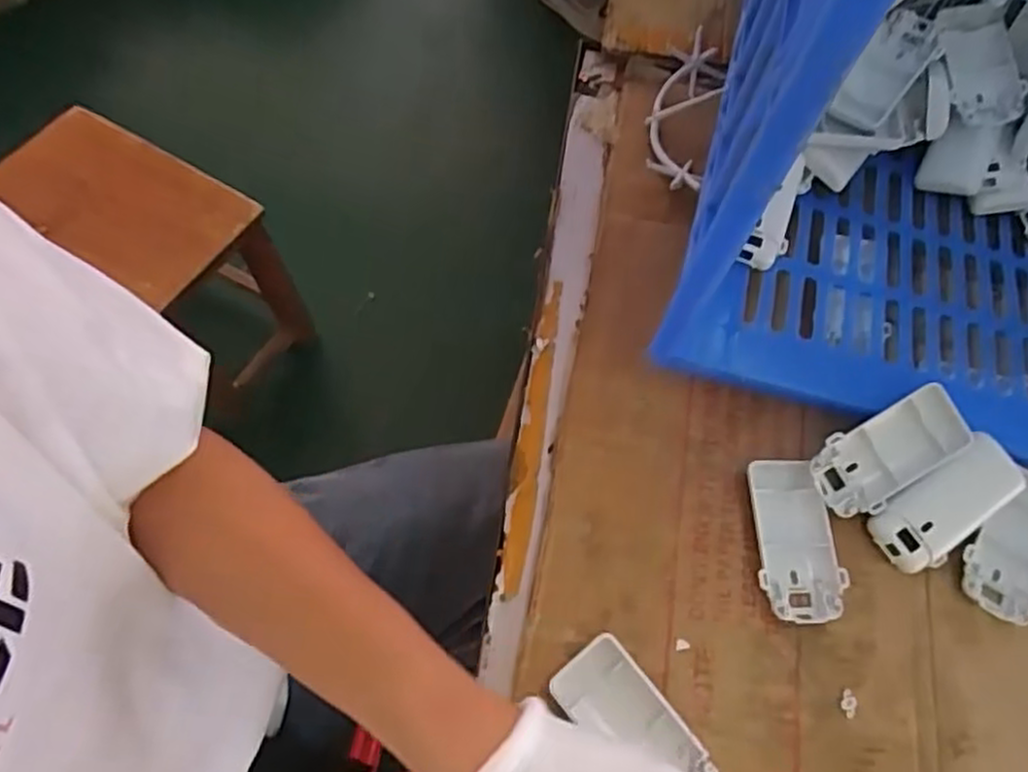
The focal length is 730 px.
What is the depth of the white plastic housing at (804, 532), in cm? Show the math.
Opposite edges: (788, 460), (808, 625)
Physical size ≈ 10.2 cm
Size in pixels = √((808 − 788)² + (625 − 460)²) = 166 px
Distance = focal length × physical size ÷ size in pixels = 730 × 10.2 ÷ 166 = 44.9 cm
